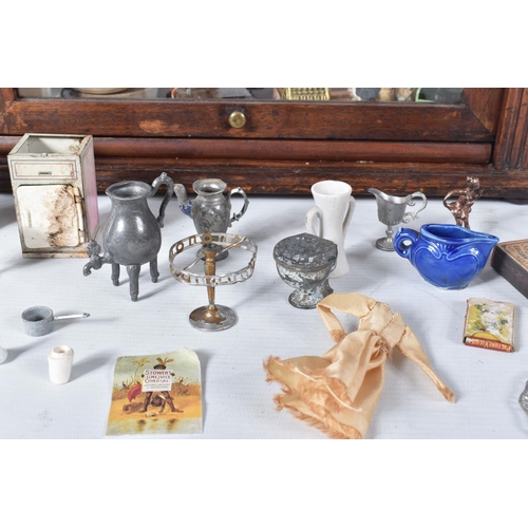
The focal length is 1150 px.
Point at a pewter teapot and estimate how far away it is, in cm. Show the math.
Position in the image: (131, 231)
Edge pixels: (114, 285), (163, 172)
Size in the image = sqrt((163 - 114)^2 + (285 - 172)^2) = 123 px
Actual size: about 6.6 cm
Depth = focal length * actual size / size in the image = 1150 * 6.6 / 123 = 61.7 cm
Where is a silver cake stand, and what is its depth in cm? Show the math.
Position in the image: (209, 277)
Edge pixels: (210, 331), (213, 233)
Size in the image = sqrt((213 - 210)^2 + (331 - 233)^2) = 98 px
Actual size: about 5.2 cm
Depth = focal length * actual size / size in the image = 1150 * 5.2 / 98 = 61.0 cm
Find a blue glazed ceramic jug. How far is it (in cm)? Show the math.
Position in the image: (445, 252)
Edge pixels: (394, 245), (487, 259)
Size in the image = sqrt((487 - 394)^2 + (259 - 245)^2) = 94 px
Actual size: about 5.2 cm
Depth = focal length * actual size / size in the image = 1150 * 5.2 / 94 = 63.6 cm
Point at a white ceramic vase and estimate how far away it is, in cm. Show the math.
Position in the image: (332, 218)
Edge pixels: (328, 180), (338, 276)
Size in the image = sqrt((338 - 328)^2 + (276 - 180)^2) = 97 px
Actual size: about 5.4 cm
Depth = focal length * actual size / size in the image = 1150 * 5.4 / 97 = 64.0 cm
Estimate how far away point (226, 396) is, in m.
0.562
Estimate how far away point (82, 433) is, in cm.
53.8
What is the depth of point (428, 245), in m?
0.634
